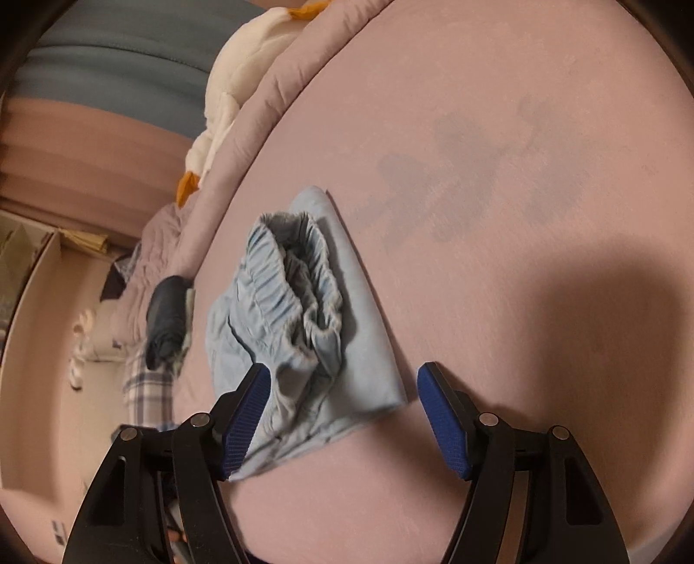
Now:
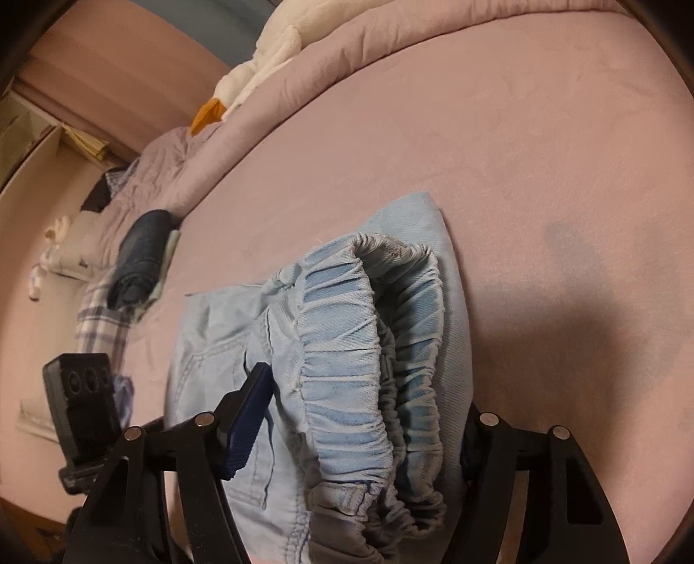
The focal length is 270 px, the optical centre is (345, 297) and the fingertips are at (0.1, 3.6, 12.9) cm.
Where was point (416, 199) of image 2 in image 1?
[307, 192]
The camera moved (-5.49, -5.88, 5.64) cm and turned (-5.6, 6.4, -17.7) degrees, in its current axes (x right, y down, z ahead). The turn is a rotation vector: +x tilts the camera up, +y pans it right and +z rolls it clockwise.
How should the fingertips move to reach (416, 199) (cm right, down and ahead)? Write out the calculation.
Match in image 1: (307, 192)
Lens distortion: small
Corrected for the turn = (307, 192) rotated by (5.6, -6.4, 17.7) degrees = (314, 147)
Parallax in x = 314 - 416 = -102 px
Pixels from centre = 314 - 345 = -31 px
Depth = (focal length * move right - pixels from centre * move ahead) / parallax = (270 * (-5.49) - (-31) * 5.64) / (-102) = (-1482.3 - (-174.84)) / (-102) = -1307.46 / (-102) = 12.8 cm
Right of the camera ≈ 3.6 cm
Down from the camera ≈ -5.0 cm
Offset = (right, down, depth) - fingertips = (3.6, -5.0, 12.8) - (0.1, 3.6, 12.9) = (3.5, -8.6, -0.1) cm
Is that point where the fingertips would close? no
